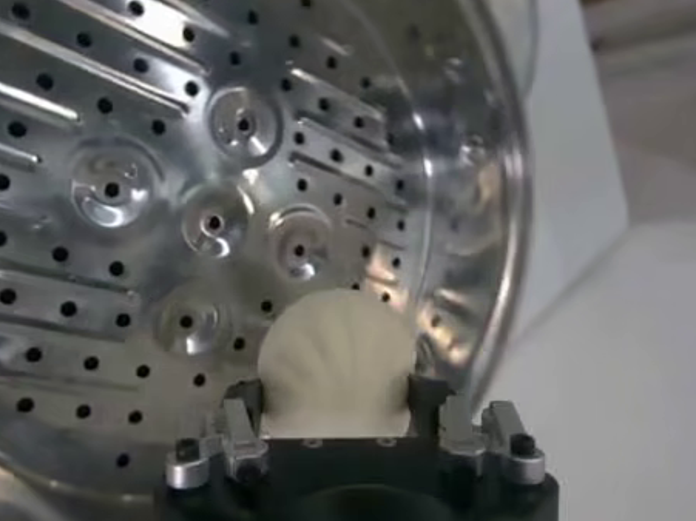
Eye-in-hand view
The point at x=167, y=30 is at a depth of 23.3 centimeters.
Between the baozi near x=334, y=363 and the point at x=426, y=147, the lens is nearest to the baozi near x=334, y=363.
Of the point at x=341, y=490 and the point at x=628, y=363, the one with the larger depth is the point at x=628, y=363.
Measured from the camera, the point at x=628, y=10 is 119.7 centimeters away.
